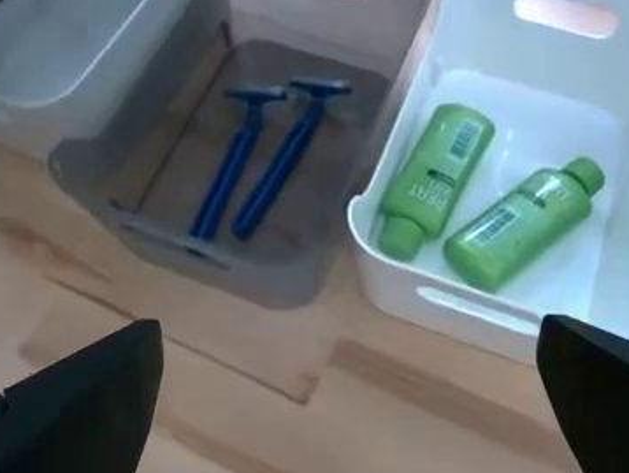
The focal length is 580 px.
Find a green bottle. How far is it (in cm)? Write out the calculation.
Location: (513, 231)
Opposite edges: (508, 195), (548, 246)
Apparent size = √((548 − 508)² + (246 − 195)²) = 65 px
Real size ≈ 3.4 cm
Depth = focal length × real size / apparent size = 580 × 3.4 / 65 = 30.3 cm
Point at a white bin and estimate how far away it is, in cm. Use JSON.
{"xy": [28, 67], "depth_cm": 39.4}
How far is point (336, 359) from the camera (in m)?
0.304
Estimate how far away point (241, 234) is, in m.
0.328
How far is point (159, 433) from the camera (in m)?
0.291
